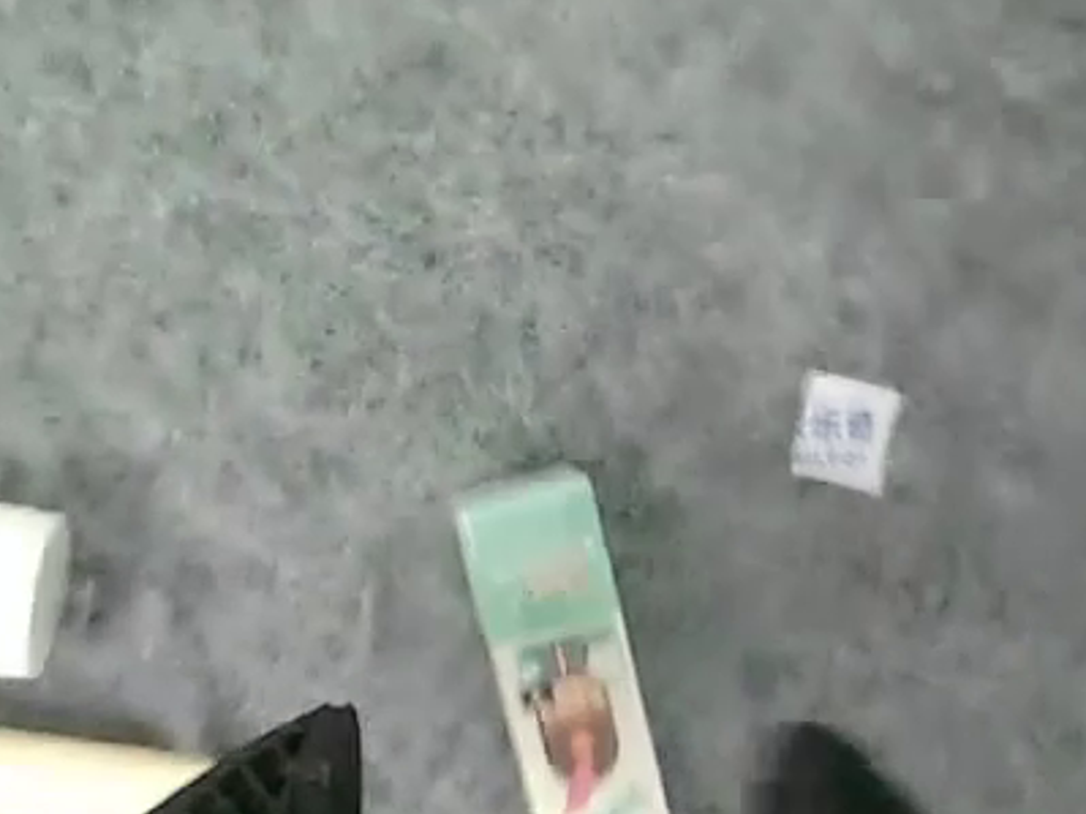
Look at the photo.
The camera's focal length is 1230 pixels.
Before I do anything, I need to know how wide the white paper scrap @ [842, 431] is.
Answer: 1.3 cm
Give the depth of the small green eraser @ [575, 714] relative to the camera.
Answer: 16.0 cm
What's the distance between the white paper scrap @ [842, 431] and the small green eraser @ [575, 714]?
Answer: 5.2 cm
